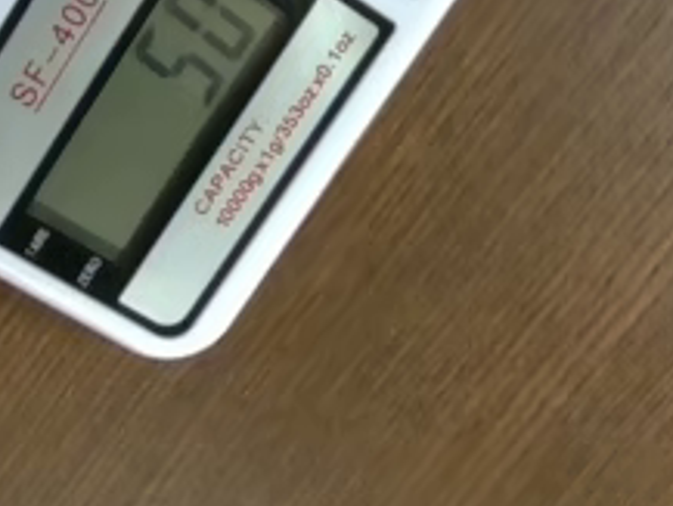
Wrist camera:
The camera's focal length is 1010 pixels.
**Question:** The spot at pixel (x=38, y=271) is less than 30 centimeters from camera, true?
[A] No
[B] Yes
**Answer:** [B] Yes

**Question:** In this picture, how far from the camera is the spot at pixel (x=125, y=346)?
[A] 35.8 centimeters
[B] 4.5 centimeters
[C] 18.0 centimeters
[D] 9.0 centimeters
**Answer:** [C] 18.0 centimeters

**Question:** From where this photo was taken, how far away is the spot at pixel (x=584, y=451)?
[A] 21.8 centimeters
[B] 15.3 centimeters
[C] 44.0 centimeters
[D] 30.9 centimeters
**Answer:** [A] 21.8 centimeters

